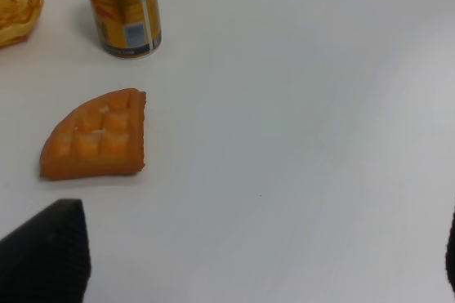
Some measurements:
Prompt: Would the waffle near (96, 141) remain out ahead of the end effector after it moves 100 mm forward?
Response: Yes

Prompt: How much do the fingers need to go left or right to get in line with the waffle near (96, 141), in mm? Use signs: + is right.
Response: -142

